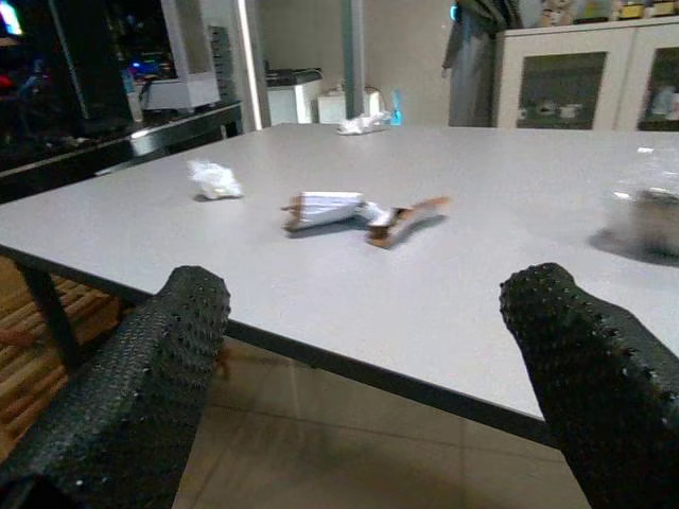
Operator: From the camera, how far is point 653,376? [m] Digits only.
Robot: 0.061
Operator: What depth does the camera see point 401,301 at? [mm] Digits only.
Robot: 301
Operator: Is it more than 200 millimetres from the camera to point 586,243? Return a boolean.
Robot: True
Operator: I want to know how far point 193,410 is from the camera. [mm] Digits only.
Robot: 78
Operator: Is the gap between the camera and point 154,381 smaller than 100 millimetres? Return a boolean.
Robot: True
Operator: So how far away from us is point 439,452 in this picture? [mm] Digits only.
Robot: 961
